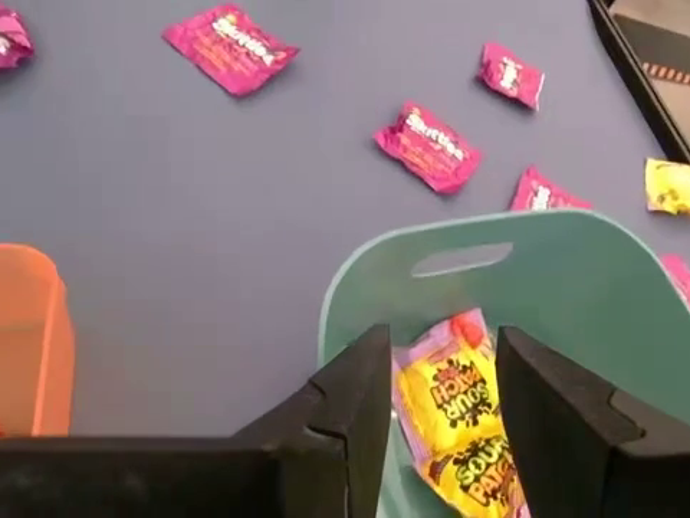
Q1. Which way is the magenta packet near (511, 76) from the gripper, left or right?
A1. right

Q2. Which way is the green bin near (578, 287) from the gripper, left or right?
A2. right

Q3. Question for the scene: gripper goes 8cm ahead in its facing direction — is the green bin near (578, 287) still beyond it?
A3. yes

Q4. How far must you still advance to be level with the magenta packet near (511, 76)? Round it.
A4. around 16in

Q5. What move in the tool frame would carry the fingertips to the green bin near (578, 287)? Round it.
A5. 4in to the right, 2in down, 6in forward

